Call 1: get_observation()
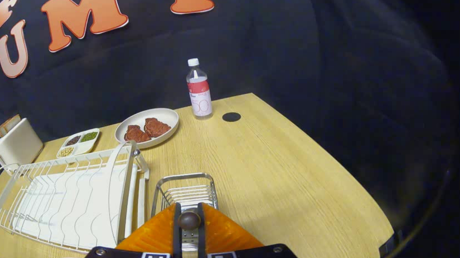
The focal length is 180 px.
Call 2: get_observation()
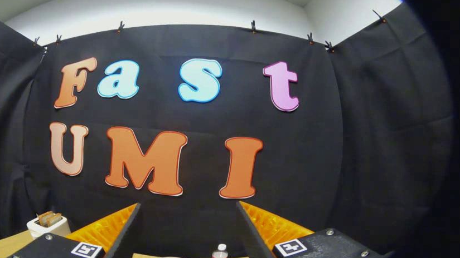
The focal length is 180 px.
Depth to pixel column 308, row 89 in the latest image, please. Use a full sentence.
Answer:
Pixel column 308, row 89 in the latest image lies at roughly 32.8 in from the camera.
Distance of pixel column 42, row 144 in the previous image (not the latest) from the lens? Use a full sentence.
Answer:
Pixel column 42, row 144 in the previous image (not the latest) appears at a camera distance of 16.5 in.
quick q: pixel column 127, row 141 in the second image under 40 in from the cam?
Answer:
yes
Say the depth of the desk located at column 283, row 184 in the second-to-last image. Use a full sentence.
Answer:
Measured from the camera, the desk located at column 283, row 184 in the second-to-last image is 11.3 in away.
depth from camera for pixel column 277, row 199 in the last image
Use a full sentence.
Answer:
The depth at pixel column 277, row 199 in the last image is 28.4 in.
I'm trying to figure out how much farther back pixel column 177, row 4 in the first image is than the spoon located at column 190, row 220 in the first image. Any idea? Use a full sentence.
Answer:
Subtracting the depth of the spoon located at column 190, row 220 in the first image from that of pixel column 177, row 4 in the first image gives 13.5 in.
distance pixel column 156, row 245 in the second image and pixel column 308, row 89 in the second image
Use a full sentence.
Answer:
A straight line from pixel column 156, row 245 in the second image to pixel column 308, row 89 in the second image would be 43.0 in long.
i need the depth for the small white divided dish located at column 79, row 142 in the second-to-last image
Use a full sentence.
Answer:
Seen from the camera, the small white divided dish located at column 79, row 142 in the second-to-last image lies at a depth of 16.6 in.
